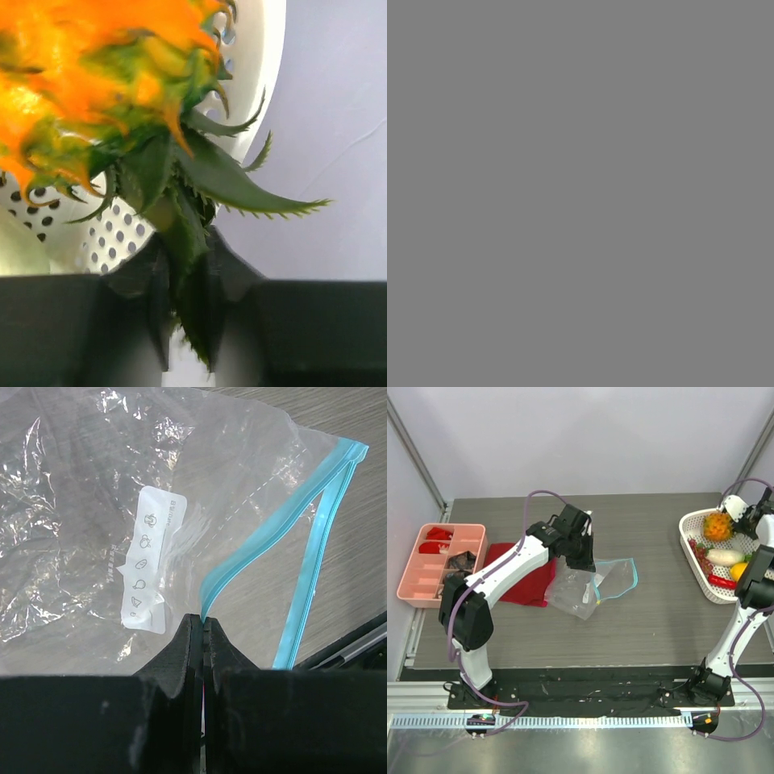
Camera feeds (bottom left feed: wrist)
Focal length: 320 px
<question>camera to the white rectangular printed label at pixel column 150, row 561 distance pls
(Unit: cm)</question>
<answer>The distance between the lens and the white rectangular printed label at pixel column 150, row 561 is 29.6 centimeters.</answer>
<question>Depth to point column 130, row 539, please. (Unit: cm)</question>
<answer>From where the picture was taken, point column 130, row 539 is about 28.3 centimeters away.</answer>
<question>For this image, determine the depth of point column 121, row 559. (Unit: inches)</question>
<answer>Relative to the camera, point column 121, row 559 sits at a depth of 11.2 inches.</answer>
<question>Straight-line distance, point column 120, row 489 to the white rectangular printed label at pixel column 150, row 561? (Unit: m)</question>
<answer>Point column 120, row 489 and the white rectangular printed label at pixel column 150, row 561 are 0.069 meters apart.</answer>
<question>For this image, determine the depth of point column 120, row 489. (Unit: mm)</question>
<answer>From the viewpoint of this photo, point column 120, row 489 is 264 millimeters away.</answer>
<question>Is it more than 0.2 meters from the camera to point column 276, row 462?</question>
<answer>yes</answer>
